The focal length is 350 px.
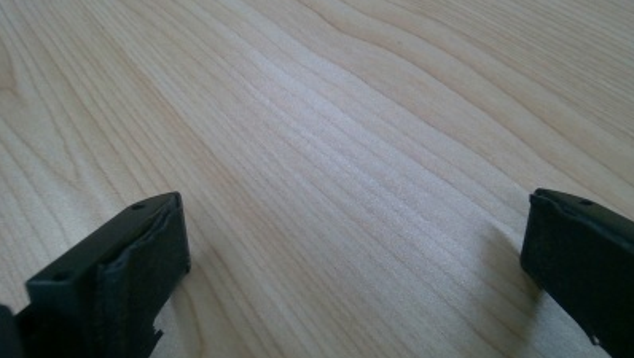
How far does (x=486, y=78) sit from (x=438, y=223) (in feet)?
0.207

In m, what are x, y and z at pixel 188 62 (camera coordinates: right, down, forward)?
(-0.050, -0.045, 0.134)

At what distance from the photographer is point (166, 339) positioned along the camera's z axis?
0.091m

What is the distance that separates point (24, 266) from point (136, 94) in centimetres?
6.5

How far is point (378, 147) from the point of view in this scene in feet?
0.384

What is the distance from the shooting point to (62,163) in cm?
11.5

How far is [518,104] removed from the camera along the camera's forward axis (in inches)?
4.87

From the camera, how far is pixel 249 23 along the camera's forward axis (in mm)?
144

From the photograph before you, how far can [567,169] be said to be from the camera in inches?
4.38

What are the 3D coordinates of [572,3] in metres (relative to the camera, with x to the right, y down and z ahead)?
(0.109, -0.075, 0.144)

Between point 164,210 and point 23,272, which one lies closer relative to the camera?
point 164,210

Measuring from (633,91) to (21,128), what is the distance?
219 mm

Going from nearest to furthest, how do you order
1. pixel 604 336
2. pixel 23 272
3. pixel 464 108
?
pixel 604 336, pixel 23 272, pixel 464 108

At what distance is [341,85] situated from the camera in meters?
0.129

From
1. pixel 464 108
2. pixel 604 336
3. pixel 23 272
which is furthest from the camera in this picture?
pixel 464 108

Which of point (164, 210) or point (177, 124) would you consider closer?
point (164, 210)

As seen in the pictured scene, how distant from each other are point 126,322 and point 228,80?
0.305ft

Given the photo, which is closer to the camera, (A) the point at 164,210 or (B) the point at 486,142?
(A) the point at 164,210

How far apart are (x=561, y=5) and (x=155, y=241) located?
177 millimetres

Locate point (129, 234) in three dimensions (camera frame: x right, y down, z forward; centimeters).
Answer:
(-3.5, 1.0, 6.5)

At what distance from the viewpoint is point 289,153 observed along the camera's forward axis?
0.380 ft

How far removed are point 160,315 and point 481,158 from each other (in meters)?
0.108

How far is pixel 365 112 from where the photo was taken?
123 millimetres
